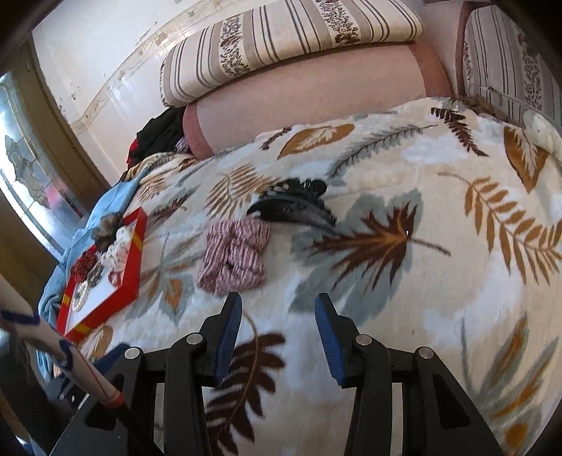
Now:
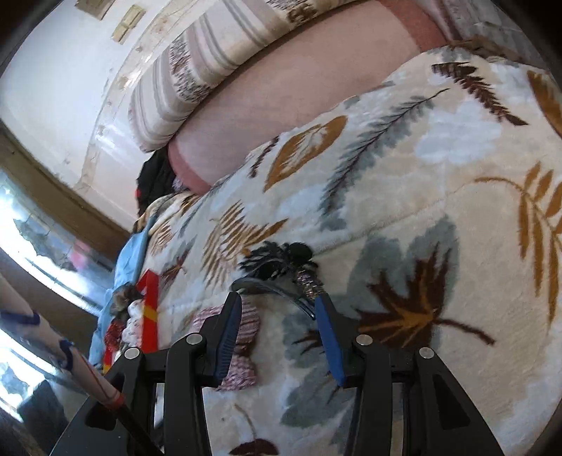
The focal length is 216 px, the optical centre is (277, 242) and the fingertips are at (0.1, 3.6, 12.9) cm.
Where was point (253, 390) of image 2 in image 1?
[257, 291]
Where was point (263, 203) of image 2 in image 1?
[278, 165]
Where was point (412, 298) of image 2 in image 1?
[391, 226]
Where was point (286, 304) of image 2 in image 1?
[294, 227]
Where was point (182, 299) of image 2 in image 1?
[180, 228]
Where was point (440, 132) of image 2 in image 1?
[421, 146]
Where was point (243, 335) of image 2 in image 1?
[255, 241]
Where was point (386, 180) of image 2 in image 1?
[378, 165]
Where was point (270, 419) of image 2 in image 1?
[276, 310]
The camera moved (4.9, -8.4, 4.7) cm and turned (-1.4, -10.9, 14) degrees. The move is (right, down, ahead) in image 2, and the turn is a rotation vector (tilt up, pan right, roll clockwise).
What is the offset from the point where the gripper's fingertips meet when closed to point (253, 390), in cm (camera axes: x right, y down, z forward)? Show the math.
Match in image 1: (257, 291)
Lens distortion: too large to triangulate
Depth by eye ~ 14.5 cm
Right of the camera ~ -2.0 cm
Down from the camera ~ 12.1 cm
Offset = (right, down, depth) - fingertips = (-2.0, 12.1, 14.5) - (0.1, 3.6, 12.9) = (-2.1, 8.5, 1.6) cm
Is that point where the fingertips would close? no
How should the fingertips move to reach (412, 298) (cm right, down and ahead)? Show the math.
Match in image 1: (391, 226)
Lens distortion: too large to triangulate
Depth by eye ~ 11.3 cm
Right of the camera ~ 8.5 cm
Down from the camera ~ 3.5 cm
Offset = (right, down, depth) - fingertips = (8.5, 3.5, 11.3) - (0.1, 3.6, 12.9) = (8.4, -0.1, -1.6) cm
Is that point where the fingertips would close? no
